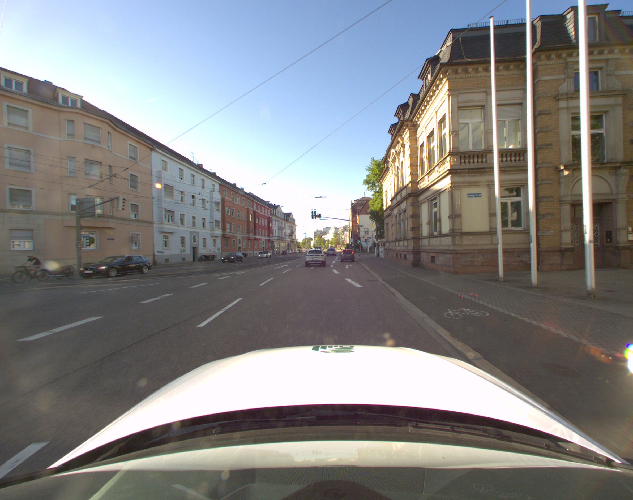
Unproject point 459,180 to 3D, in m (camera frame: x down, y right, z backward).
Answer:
(-3.35, 7.03, -12.24)

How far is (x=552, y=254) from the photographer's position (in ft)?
37.0

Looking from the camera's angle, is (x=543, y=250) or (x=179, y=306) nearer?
(x=179, y=306)

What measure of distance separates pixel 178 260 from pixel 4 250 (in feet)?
55.4

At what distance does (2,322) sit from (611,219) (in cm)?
2105

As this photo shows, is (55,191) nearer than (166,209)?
Yes

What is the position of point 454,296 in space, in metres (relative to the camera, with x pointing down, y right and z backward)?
(1.28, 3.92, -7.06)

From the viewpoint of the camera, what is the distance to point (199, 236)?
44.0 meters

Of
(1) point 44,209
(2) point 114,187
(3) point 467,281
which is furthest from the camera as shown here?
(2) point 114,187

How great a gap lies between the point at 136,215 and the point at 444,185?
109 feet

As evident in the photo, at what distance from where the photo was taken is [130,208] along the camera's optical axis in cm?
3051

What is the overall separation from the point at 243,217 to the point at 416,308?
6169cm

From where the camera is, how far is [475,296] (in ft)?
22.5

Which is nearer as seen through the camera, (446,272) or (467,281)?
(467,281)

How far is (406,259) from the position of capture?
19333mm

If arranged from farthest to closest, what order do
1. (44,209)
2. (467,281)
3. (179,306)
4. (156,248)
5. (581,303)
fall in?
(156,248)
(44,209)
(467,281)
(179,306)
(581,303)

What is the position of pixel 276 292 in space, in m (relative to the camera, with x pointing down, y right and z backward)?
(1.44, -1.36, -9.06)

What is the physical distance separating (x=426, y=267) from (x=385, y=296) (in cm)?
942

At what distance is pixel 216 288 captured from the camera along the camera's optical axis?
33.5ft

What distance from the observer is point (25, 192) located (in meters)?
23.3

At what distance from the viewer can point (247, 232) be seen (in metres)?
65.4

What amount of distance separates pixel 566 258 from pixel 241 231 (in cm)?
5818

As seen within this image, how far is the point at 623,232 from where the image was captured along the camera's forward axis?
1087 centimetres
